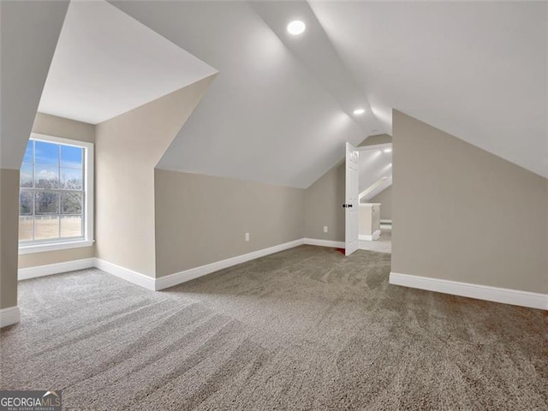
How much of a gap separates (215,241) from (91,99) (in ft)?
7.05

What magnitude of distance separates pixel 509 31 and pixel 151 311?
2986 mm

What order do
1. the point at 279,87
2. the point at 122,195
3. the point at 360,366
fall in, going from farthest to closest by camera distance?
the point at 122,195 → the point at 279,87 → the point at 360,366

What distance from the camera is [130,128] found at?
288 centimetres

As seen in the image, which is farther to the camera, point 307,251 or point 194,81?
point 307,251

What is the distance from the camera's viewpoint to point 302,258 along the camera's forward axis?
13.5 feet

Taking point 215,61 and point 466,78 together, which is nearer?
point 466,78

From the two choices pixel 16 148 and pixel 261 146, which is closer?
pixel 16 148

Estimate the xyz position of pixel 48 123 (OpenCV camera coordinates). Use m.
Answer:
(-2.94, -1.06, 3.06)

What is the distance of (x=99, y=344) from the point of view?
1621mm

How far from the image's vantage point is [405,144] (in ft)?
9.21

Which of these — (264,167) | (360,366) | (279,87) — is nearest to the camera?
(360,366)

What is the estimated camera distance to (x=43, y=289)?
2588 mm

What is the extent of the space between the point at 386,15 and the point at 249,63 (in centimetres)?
116

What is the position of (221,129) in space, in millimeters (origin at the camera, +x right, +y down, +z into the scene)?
(-585, -842, 2609)

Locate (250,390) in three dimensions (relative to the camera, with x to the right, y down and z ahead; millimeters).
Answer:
(-122, 961, 1218)

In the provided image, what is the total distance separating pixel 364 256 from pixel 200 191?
304 centimetres

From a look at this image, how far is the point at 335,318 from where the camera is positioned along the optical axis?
6.54 ft

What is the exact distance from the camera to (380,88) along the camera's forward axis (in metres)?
2.39

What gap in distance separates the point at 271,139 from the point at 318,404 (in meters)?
2.90

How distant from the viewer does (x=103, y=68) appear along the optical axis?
194cm

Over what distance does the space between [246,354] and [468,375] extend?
1298mm

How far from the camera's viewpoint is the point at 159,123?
2.50 meters
